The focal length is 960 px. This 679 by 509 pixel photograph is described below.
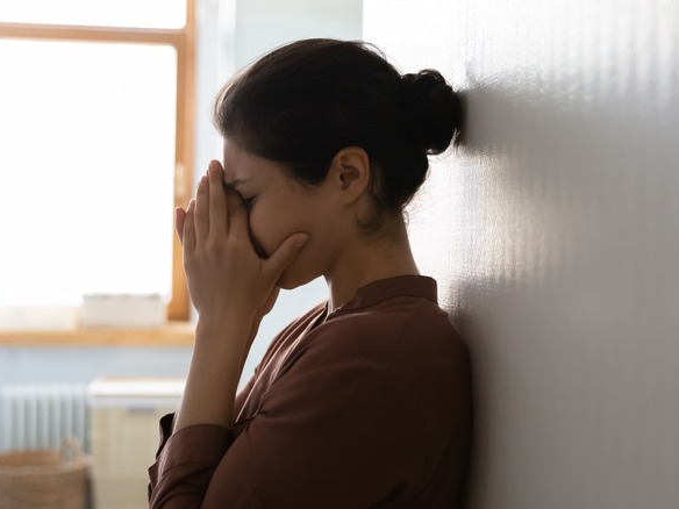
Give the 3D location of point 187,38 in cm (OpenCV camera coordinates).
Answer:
(-65, -93, 410)

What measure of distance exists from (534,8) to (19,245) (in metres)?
3.61

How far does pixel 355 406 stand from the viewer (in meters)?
0.88

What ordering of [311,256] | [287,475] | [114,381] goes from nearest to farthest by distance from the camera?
[287,475]
[311,256]
[114,381]

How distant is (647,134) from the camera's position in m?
0.56

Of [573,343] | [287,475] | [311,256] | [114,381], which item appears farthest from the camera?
[114,381]

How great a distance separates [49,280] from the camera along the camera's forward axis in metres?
4.08

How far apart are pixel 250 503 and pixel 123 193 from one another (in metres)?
3.39

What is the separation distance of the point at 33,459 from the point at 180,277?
987 millimetres

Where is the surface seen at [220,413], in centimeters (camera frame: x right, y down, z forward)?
(-13, 17, 101)

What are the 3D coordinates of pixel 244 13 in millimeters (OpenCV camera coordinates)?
(-333, -848, 3368)

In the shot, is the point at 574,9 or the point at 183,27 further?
the point at 183,27

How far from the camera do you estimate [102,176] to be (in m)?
4.12

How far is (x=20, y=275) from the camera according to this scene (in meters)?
4.06

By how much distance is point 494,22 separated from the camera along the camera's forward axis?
0.89m

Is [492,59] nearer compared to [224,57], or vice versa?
[492,59]

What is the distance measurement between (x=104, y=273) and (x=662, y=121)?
3783mm

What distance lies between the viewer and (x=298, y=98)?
98 centimetres

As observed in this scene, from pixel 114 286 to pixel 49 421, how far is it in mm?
642

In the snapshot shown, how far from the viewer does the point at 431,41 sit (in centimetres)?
115

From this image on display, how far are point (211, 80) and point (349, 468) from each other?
3.35 m

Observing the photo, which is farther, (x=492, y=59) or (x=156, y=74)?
(x=156, y=74)

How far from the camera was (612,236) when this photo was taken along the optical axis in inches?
23.9
